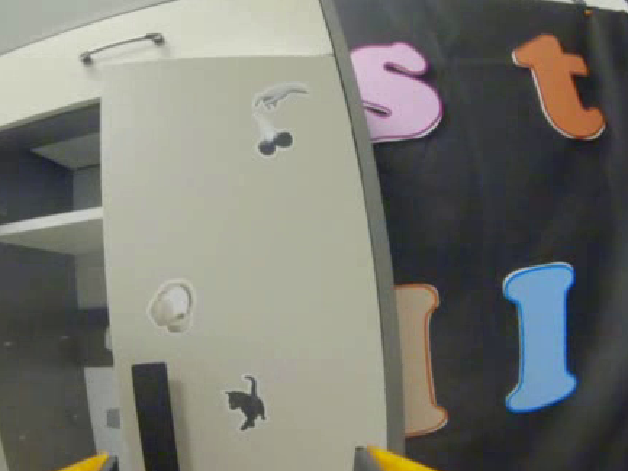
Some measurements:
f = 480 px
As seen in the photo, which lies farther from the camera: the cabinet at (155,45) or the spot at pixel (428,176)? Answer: The spot at pixel (428,176) is further.
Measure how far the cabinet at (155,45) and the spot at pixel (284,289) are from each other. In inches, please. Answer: My estimate is 15.3in.
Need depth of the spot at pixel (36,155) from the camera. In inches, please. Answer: The camera is 26.2in from the spot at pixel (36,155).
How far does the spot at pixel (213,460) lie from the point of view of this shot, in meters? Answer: Around 0.398m.
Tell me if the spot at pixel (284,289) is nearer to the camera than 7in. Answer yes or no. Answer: No.
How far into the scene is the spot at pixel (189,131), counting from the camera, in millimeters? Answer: The camera is 451mm from the spot at pixel (189,131).
